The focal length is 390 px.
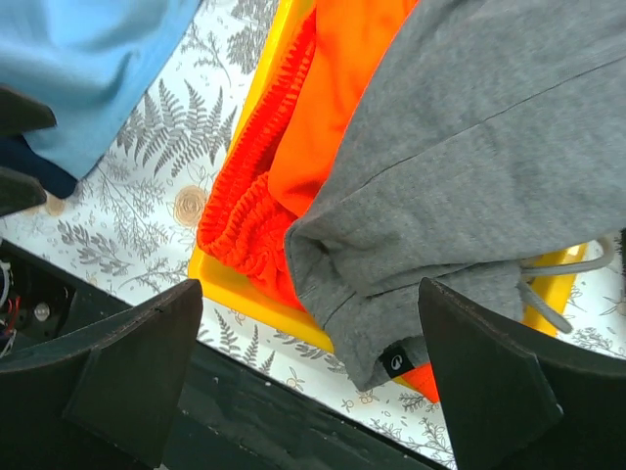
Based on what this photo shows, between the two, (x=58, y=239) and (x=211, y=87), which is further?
(x=58, y=239)

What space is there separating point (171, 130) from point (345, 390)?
29.6 cm

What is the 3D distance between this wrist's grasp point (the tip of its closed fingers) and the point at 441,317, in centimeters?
5.0

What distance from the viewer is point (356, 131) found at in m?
0.22

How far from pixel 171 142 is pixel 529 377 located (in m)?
0.38

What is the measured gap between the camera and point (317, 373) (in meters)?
0.32

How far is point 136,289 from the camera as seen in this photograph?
382 mm

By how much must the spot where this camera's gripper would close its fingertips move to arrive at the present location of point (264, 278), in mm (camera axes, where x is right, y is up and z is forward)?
(-36, -11, 148)

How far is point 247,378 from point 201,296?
21.9 cm

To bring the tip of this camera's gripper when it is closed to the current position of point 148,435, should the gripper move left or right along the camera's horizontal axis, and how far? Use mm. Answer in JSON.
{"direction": "left", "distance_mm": 43}

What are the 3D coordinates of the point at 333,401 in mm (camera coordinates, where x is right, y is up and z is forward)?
(16, -135, 317)

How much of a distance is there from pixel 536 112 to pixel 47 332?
0.48 m

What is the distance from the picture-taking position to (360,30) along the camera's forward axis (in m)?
0.23

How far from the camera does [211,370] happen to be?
35.4cm

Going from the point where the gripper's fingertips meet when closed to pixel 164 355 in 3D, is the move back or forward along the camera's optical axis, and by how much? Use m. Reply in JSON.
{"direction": "back", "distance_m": 0.037}

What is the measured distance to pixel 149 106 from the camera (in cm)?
39.5

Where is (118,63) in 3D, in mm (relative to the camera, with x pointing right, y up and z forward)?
(-203, 183, 396)

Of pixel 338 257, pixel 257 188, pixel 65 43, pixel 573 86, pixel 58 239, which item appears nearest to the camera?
pixel 573 86

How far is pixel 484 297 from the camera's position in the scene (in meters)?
0.19

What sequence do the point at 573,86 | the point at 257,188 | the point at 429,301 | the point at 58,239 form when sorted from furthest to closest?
the point at 58,239
the point at 257,188
the point at 573,86
the point at 429,301

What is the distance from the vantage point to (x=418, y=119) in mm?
191

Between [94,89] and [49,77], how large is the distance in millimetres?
52

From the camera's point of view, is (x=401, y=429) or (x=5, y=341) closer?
(x=401, y=429)

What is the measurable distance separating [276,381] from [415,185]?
0.767 ft

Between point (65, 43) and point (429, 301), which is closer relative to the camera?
point (429, 301)

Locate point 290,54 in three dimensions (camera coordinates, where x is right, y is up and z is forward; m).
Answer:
(-0.016, 0.128, 0.266)

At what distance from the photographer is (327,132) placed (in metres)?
0.24
